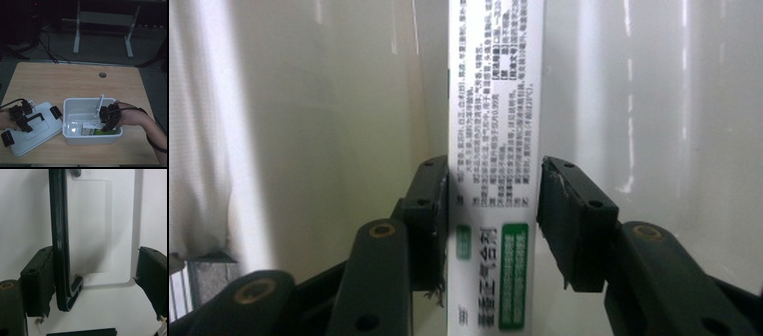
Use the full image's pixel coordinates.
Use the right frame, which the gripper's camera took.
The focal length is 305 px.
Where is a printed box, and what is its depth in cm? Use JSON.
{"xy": [494, 84], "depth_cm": 8.6}
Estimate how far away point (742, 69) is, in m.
0.165
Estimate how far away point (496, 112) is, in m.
0.086
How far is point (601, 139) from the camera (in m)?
0.179
